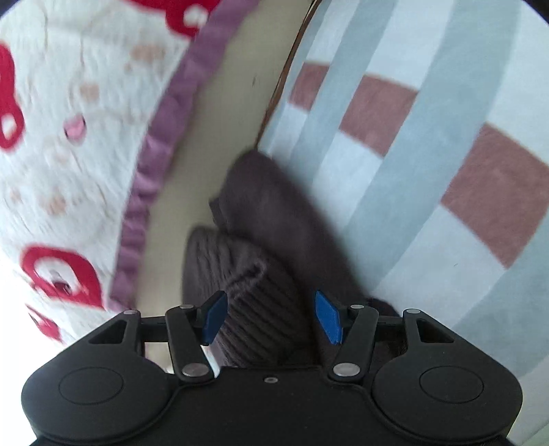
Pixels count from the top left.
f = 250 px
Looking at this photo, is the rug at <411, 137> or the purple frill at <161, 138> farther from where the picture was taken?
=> The purple frill sits farther back.
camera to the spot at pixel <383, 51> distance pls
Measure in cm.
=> I'd estimate 17.1 centimetres.
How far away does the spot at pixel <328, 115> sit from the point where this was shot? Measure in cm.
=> The spot at pixel <328, 115> sits about 24.4 centimetres away.
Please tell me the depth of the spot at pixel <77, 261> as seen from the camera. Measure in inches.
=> It's about 15.8 inches away.
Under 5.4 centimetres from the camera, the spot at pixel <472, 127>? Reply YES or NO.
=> NO
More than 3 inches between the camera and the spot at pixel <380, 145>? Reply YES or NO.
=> YES
